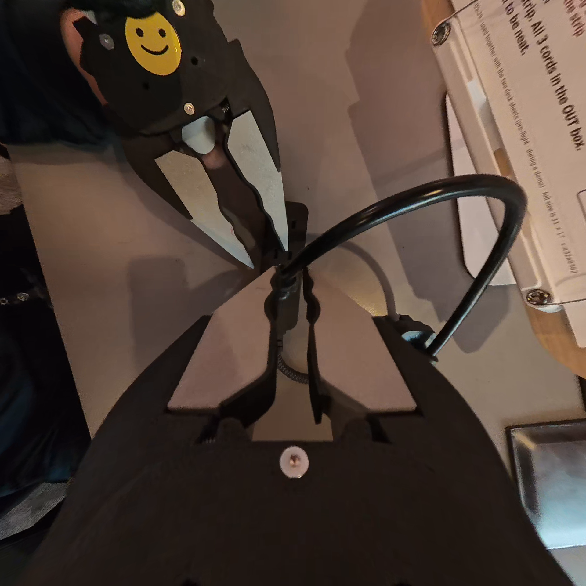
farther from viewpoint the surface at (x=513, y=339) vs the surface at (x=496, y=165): the surface at (x=513, y=339)
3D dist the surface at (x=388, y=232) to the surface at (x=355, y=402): 225 millimeters
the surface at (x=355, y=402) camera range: 65 millimeters
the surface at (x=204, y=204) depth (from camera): 172 millimeters
